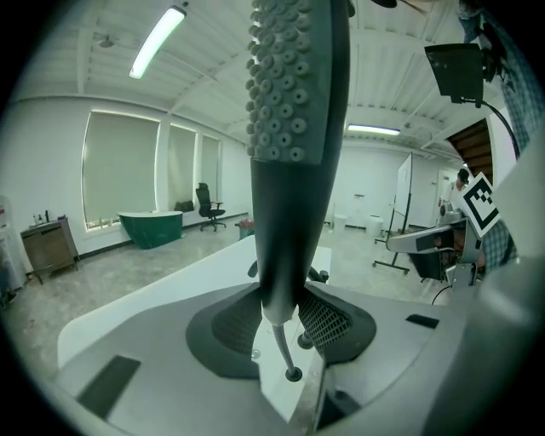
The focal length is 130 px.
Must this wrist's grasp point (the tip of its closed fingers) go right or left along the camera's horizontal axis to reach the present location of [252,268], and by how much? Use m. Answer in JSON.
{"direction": "left", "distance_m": 0.073}

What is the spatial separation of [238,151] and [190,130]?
1.845m

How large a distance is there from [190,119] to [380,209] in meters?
5.963

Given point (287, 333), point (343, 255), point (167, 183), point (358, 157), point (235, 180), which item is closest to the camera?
point (287, 333)

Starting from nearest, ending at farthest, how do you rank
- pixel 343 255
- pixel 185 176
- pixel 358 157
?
pixel 343 255 → pixel 185 176 → pixel 358 157

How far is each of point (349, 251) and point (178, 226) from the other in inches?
135.93

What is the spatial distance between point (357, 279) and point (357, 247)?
1193 mm

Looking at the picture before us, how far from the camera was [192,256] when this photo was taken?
178.0 cm

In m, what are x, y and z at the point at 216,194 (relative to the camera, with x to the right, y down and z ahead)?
(-1.917, -0.718, 3.847)

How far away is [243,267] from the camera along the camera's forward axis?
29.81 inches

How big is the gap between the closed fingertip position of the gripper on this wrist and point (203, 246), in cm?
249.9

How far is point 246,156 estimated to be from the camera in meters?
4.600

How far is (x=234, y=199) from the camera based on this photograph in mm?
4405

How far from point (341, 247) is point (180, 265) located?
2.861 metres

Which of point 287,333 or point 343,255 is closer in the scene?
point 287,333

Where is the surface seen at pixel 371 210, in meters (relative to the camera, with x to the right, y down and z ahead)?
(2.979, -0.199, 3.522)

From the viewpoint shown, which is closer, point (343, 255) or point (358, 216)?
point (343, 255)

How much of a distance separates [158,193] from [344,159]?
5.090 meters

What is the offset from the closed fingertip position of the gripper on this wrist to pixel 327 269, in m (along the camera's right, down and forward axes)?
(0.302, 0.270, 0.622)

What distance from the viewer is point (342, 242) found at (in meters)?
2.723

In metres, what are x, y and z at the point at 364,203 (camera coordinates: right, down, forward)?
(2.736, -0.414, 3.595)

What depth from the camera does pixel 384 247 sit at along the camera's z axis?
2386 mm

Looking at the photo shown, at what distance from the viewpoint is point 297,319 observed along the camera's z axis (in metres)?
0.397

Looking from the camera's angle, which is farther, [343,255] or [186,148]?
[186,148]

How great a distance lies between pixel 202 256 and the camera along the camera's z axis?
5.990 ft

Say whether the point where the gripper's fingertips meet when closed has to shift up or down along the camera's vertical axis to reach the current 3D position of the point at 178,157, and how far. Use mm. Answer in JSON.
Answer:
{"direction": "up", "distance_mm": 1522}

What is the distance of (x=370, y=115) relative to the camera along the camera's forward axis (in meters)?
1.844
